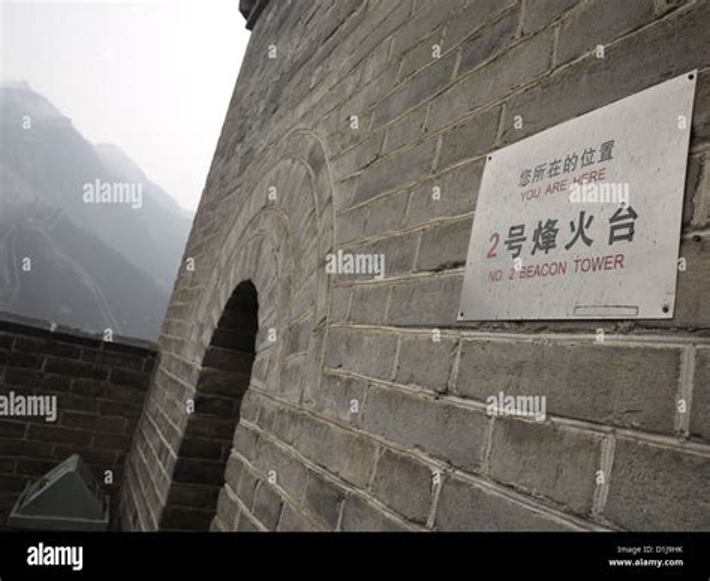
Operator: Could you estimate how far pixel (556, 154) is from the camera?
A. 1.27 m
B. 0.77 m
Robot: A
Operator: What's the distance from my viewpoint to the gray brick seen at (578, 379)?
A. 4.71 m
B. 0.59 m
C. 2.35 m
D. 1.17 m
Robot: D
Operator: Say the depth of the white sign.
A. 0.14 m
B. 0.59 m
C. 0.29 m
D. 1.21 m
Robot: D
